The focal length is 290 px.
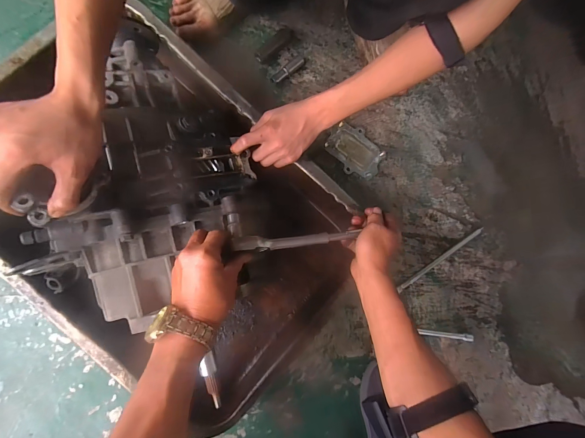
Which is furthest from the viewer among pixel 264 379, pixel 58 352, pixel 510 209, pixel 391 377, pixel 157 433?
pixel 510 209

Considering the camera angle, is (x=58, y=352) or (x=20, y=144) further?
(x=58, y=352)

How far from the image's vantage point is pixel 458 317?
61.6 centimetres

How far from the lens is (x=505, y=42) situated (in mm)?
680

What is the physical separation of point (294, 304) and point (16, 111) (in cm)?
46.7

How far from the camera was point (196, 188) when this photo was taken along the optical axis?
402 mm

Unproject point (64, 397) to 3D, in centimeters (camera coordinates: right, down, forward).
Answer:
(-39.0, 30.6, 50.3)

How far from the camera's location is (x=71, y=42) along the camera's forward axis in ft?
0.846

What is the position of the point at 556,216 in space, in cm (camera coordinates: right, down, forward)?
(75.0, -0.7, 83.5)

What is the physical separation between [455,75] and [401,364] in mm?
626

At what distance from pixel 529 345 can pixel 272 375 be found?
1.835ft

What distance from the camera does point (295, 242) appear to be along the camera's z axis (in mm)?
409

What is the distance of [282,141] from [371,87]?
0.466 feet

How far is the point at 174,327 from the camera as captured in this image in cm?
29.5

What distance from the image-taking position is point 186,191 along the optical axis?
38.8cm

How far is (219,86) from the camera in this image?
1.582 feet

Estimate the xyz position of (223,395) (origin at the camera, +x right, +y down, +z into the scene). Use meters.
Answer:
(-0.120, 0.308, 0.512)

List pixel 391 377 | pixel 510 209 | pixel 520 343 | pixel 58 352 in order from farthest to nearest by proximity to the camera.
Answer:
pixel 510 209 > pixel 520 343 > pixel 58 352 > pixel 391 377

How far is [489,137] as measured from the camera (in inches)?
29.66

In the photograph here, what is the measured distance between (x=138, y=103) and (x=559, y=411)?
990mm

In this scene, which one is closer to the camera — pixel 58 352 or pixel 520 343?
pixel 58 352

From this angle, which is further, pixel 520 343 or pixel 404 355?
pixel 520 343

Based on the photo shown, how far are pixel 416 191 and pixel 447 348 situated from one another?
330 millimetres
